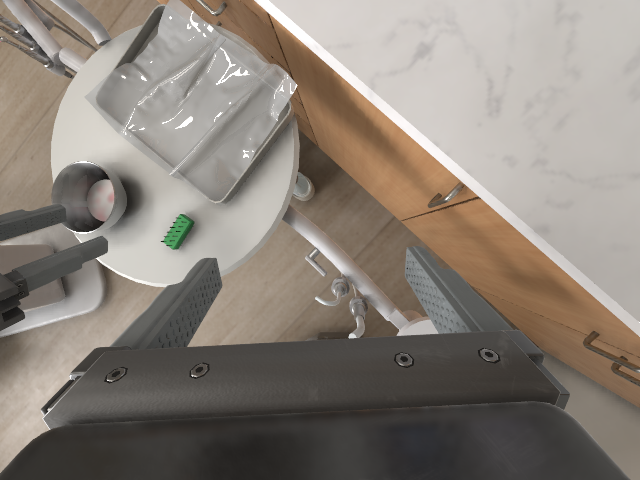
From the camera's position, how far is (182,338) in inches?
4.58

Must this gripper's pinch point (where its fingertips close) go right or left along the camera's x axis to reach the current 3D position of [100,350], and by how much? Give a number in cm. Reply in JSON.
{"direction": "left", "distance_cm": 6.7}

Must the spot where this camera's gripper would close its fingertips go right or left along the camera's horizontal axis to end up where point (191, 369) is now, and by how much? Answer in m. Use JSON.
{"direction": "left", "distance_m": 0.027}

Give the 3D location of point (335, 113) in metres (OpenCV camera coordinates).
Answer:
(0.034, -0.280, 0.601)

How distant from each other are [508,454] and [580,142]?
416mm

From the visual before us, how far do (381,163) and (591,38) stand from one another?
0.374 meters

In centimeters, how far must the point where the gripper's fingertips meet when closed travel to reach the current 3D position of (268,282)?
115.8

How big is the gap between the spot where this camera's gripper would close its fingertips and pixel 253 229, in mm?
322

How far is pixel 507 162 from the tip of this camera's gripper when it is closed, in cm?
30.6

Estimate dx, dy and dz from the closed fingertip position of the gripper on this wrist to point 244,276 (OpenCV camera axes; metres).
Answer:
(-0.355, 0.158, 1.131)

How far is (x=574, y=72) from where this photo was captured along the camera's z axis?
31.9 centimetres

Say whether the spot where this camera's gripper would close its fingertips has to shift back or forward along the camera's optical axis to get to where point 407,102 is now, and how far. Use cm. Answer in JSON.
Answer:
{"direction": "forward", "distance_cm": 17.9}

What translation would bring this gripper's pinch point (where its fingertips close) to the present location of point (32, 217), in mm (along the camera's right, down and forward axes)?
(-288, -39, 113)

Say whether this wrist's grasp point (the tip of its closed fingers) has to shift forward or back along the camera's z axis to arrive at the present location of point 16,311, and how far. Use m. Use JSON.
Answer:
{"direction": "forward", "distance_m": 0.070}

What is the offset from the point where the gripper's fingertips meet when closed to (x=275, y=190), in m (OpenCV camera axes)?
(-0.071, -0.100, 0.296)

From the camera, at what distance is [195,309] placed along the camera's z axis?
0.427ft

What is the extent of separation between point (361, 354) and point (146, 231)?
1.740ft

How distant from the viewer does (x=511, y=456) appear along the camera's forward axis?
1.80 inches

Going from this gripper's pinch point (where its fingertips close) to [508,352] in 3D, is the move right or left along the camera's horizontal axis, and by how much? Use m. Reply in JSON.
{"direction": "right", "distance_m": 0.051}

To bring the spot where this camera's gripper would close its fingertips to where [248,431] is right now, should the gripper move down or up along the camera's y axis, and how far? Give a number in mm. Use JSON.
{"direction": "down", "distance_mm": 21}
